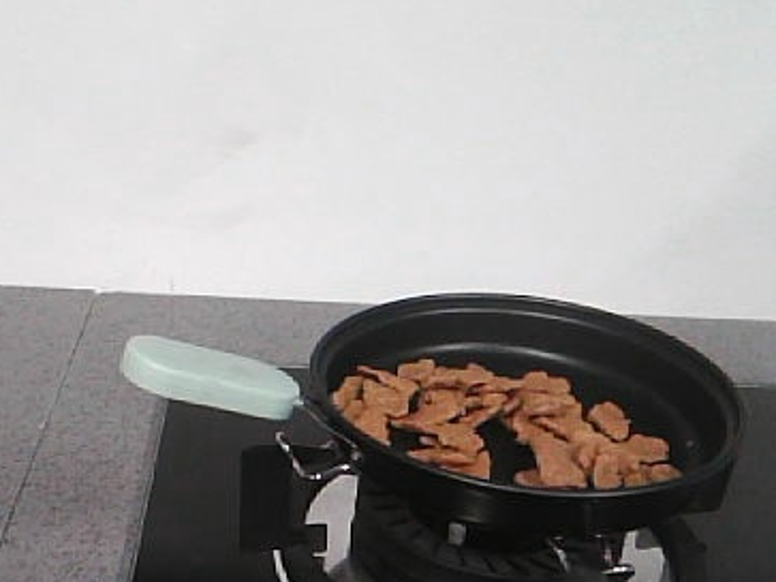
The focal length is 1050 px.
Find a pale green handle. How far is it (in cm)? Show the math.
Pixel: (176, 371)
Edge pixels: (122, 357), (298, 399)
Span in the image = √((298 − 122)² + (399 − 357)²) = 181 px
Real span ≈ 6.3 cm
Depth = focal length × real span / span in the image = 1050 × 6.3 / 181 = 36.5 cm
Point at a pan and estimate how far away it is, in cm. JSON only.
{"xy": [674, 392], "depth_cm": 44.1}
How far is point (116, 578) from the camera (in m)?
0.443
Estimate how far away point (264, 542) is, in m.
0.429
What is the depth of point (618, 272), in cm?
67.7
